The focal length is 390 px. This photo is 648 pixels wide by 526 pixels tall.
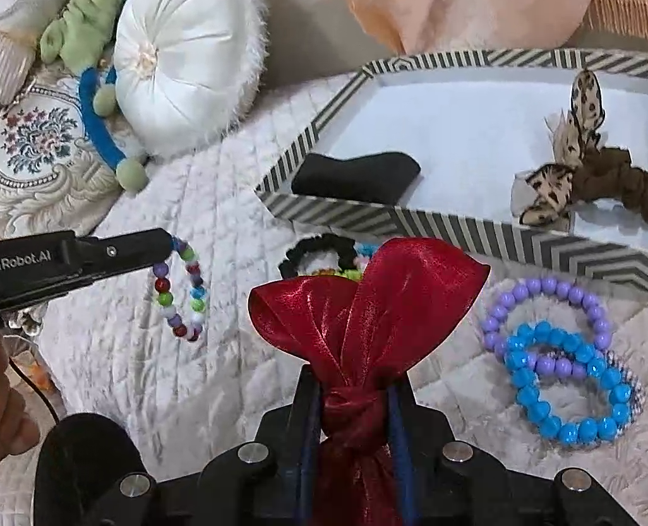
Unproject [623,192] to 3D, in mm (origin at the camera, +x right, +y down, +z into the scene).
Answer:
(180, -45, 182)

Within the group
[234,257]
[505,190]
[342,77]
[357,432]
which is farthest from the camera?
[342,77]

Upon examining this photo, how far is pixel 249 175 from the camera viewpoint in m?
0.465

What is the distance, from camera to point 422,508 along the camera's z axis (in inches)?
2.40

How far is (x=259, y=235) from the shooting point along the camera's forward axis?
36.7cm

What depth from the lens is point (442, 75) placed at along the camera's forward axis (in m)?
0.379

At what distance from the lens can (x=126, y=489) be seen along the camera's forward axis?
61mm

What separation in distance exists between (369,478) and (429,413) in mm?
25

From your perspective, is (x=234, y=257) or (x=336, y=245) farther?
(x=234, y=257)

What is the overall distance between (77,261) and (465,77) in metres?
0.390

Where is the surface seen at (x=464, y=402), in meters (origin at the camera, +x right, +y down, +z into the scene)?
(0.071, 0.071, 0.181)

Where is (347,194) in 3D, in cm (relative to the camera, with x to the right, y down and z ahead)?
(1.8, -5.4, 30.3)

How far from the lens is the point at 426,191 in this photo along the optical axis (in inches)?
11.49

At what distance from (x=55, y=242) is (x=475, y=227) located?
211mm

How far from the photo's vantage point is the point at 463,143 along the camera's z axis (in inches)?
12.10

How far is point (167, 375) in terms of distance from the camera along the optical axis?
30.1cm

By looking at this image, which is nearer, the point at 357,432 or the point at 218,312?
the point at 357,432

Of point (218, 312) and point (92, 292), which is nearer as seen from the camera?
point (218, 312)

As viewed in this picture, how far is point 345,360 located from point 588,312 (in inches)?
5.63

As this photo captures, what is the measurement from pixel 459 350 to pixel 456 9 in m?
0.417

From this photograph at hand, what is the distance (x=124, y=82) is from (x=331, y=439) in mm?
771

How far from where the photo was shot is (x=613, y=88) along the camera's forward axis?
0.260 m

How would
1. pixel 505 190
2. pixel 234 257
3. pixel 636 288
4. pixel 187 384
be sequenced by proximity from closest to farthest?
1. pixel 636 288
2. pixel 505 190
3. pixel 187 384
4. pixel 234 257
